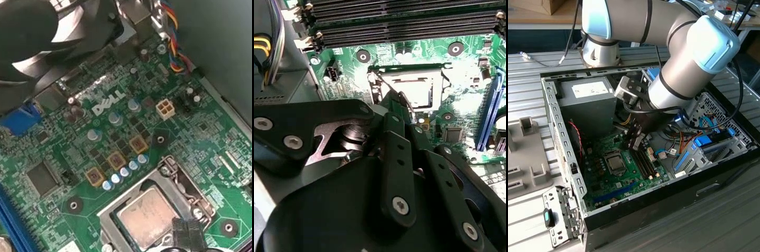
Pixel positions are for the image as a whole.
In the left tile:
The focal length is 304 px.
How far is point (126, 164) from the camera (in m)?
0.206
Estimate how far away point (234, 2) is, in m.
0.136
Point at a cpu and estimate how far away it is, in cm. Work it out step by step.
Location: (145, 216)
Edges: (129, 232), (168, 202)
Size in the image = √((168 − 129)² + (232 − 202)²) = 49 px
Real size ≈ 3.2 cm
Depth = focal length × real size / size in the image = 304 × 3.2 / 49 = 19.9 cm
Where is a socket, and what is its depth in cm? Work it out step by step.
Location: (152, 193)
Edges: (116, 249), (195, 184)
Size in the image = √((195 − 116)² + (249 − 184)²) = 102 px
Real size ≈ 6.7 cm
Depth = focal length × real size / size in the image = 304 × 6.7 / 102 = 20.0 cm
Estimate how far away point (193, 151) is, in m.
0.214
